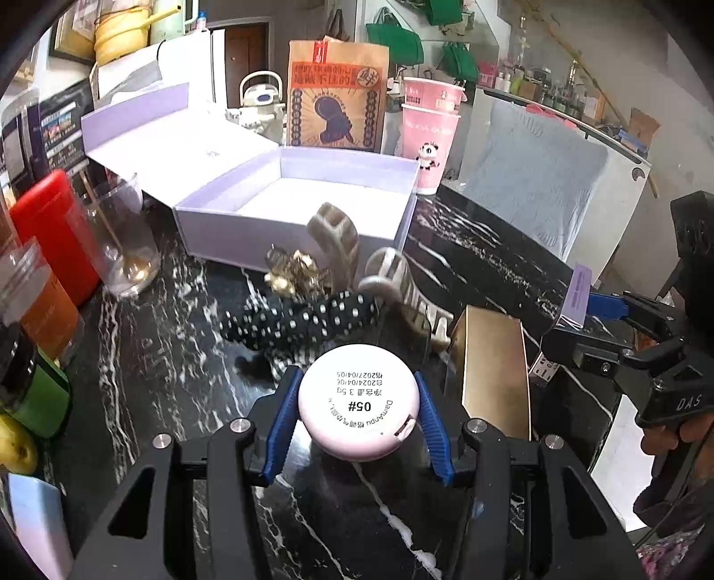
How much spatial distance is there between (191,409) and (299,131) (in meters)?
0.40

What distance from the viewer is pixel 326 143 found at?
1.253 feet

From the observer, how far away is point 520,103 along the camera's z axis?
1.06 m

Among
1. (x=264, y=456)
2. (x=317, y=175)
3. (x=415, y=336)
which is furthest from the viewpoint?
(x=317, y=175)

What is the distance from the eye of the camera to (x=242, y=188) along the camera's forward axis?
31.9cm

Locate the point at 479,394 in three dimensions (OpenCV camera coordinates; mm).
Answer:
(64, 48, 128)

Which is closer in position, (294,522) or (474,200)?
(294,522)

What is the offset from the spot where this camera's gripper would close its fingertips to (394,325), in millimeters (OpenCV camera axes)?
(23, -21, 31)

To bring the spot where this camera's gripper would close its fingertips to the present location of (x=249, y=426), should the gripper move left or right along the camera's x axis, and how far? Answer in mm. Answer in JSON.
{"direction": "left", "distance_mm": 33}

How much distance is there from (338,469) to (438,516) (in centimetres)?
6.5

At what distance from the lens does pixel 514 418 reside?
0.12 meters

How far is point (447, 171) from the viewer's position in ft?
5.93

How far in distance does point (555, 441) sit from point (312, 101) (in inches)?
18.17

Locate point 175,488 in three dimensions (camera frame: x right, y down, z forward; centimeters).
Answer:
(-5.0, 5.2, 5.0)

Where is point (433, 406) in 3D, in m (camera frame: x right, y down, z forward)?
(0.027, 0.037, 0.089)

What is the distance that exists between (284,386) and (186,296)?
0.18m

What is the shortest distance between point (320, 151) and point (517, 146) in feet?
2.36

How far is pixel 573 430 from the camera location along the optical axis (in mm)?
141

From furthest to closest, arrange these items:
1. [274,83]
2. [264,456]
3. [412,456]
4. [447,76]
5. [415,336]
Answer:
[447,76] > [274,83] > [415,336] > [412,456] > [264,456]

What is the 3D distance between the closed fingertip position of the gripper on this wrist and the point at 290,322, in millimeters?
47

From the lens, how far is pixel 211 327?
197mm

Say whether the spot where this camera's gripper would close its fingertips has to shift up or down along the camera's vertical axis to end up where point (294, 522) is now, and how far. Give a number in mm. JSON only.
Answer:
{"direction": "down", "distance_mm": 83}

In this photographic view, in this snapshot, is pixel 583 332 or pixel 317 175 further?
pixel 317 175

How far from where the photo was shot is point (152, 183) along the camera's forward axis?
0.22 metres

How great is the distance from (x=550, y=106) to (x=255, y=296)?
1.76 metres

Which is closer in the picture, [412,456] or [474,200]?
[412,456]

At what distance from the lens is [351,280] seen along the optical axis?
177mm
